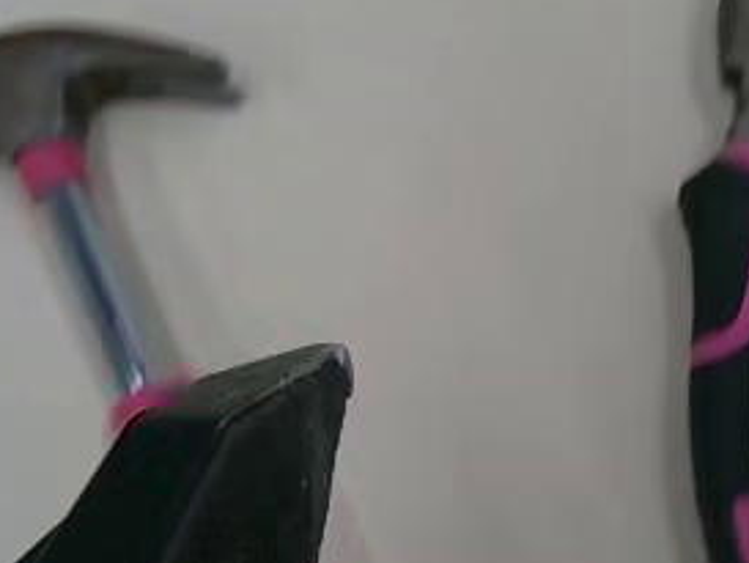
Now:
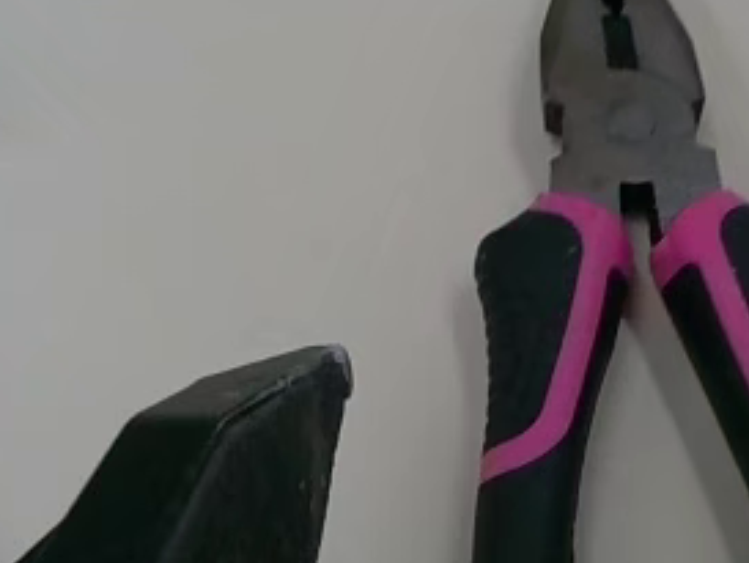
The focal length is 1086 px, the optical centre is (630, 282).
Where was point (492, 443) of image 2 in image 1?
[696, 340]
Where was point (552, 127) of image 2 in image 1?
[731, 82]
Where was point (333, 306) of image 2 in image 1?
[569, 223]
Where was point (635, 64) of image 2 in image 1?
out of view
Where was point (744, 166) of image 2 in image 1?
out of view
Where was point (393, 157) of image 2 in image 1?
[603, 100]
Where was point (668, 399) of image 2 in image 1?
out of view
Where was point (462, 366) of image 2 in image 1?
[667, 270]
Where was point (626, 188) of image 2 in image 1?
out of view
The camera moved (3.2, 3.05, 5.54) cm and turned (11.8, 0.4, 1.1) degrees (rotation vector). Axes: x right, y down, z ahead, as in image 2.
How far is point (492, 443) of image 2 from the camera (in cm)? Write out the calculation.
Match in image 1: (696, 340)
Lens distortion: small
With the camera's turn undone = (696, 340) rotated by (-11.8, -0.4, -1.1) degrees = (694, 569)
Parallax in x = 694 − 492 = 202 px
Pixels from centre = 694 − 630 = 64 px
Depth = (focal length × move right − pixels from centre × move ahead) / parallax = (1086 × 3.2 − 64 × 5.54) / 202 = (3475.2 − 354.56) / 202 = 3120.64 / 202 = 15.4 cm
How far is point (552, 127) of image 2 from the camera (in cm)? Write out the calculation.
Match in image 1: (731, 82)
Lens distortion: small
With the camera's turn undone = (731, 82) rotated by (-11.8, -0.4, -1.1) degrees = (720, 306)
Parallax in y = 306 − 127 = 179 px
Pixels from centre = 306 − 282 = 24 px
Depth = (focal length × move down − pixels from centre × move ahead) / parallax = (1086 × 3.05 − 24 × 5.54) / 179 = (3312.3 − 132.96) / 179 = 3179.34 / 179 = 17.8 cm
